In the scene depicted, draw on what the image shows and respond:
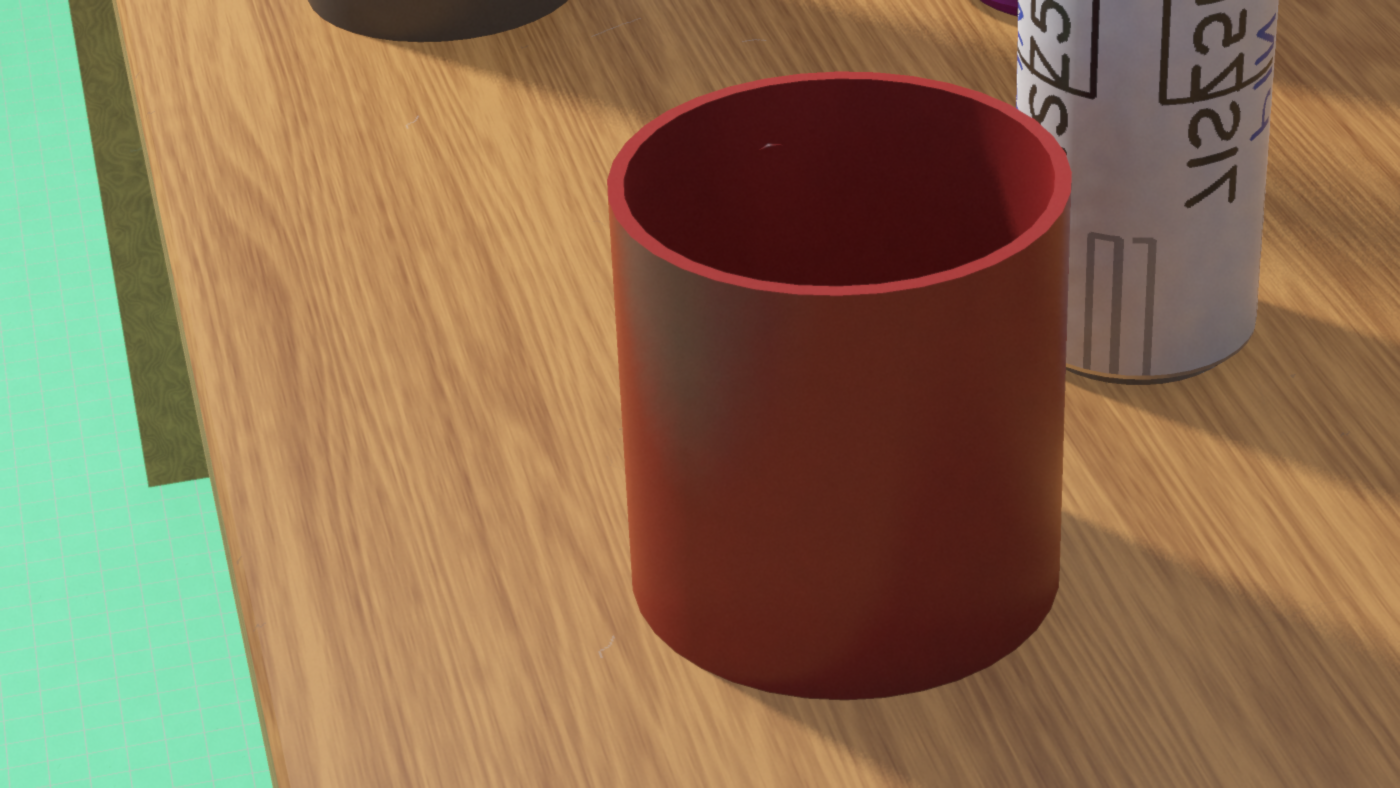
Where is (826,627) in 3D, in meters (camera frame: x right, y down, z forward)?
(0.023, 0.043, 0.562)

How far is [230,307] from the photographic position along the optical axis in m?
0.700

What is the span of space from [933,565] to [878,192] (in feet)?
0.280

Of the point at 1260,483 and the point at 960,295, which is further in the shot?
the point at 1260,483

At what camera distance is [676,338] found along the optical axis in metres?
0.542

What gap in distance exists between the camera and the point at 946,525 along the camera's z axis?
0.553m

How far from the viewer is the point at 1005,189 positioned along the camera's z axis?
585 mm

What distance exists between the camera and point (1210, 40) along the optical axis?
61.1cm

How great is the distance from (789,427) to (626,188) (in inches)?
2.31

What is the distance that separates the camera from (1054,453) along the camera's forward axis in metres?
0.571

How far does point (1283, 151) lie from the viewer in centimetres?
74.3

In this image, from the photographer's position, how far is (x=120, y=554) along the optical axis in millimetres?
1747

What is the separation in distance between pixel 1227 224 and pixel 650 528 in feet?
0.482

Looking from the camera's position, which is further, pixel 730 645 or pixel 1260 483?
pixel 1260 483

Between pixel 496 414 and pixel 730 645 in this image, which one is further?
pixel 496 414

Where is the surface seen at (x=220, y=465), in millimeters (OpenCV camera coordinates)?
(-101, 15, 646)

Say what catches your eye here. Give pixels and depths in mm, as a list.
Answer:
- mug (842, 411): 536 mm

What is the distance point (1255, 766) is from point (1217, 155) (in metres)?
0.139
